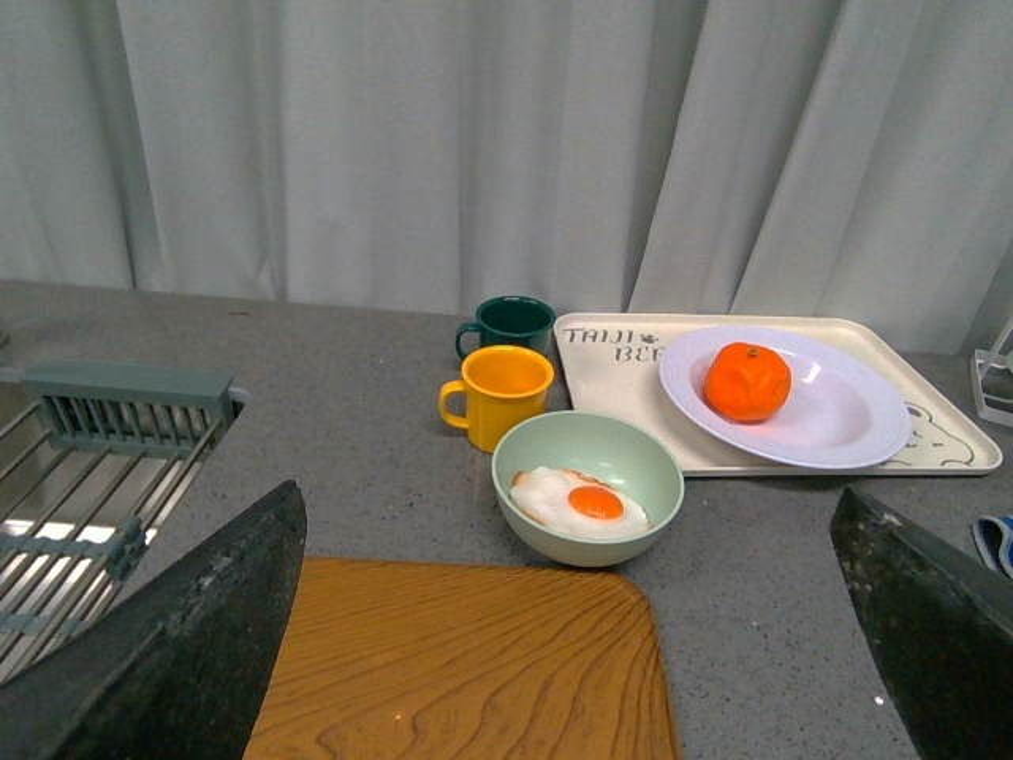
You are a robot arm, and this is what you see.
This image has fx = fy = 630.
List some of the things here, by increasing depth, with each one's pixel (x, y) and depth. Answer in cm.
brown wooden board: [379, 661]; 36.7 cm
fried egg: [569, 502]; 46.5 cm
blue striped cloth: [993, 537]; 49.8 cm
light green bowl: [621, 453]; 49.9 cm
yellow mug: [504, 387]; 56.5 cm
orange fruit: [744, 382]; 56.8 cm
gray dish rack: [95, 456]; 61.1 cm
white plate: [839, 414]; 62.1 cm
dark green mug: [527, 322]; 64.2 cm
silver metal object: [991, 371]; 68.2 cm
cream tray: [610, 361]; 68.4 cm

